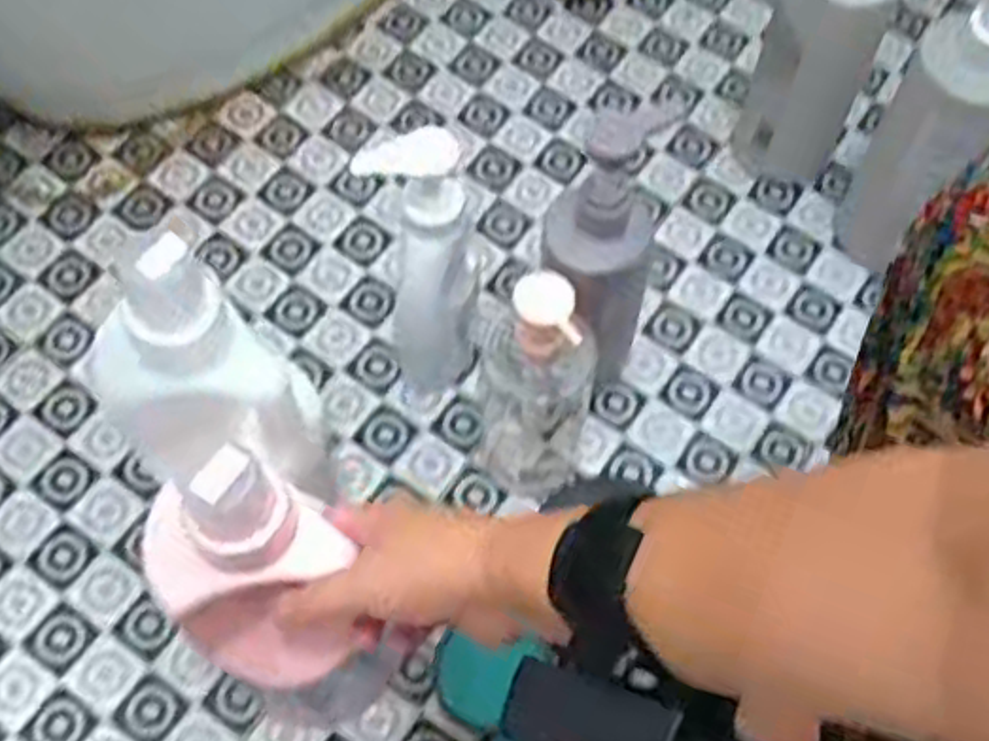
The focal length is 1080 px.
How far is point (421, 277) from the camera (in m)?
0.637
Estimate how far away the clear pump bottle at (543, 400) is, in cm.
63.8
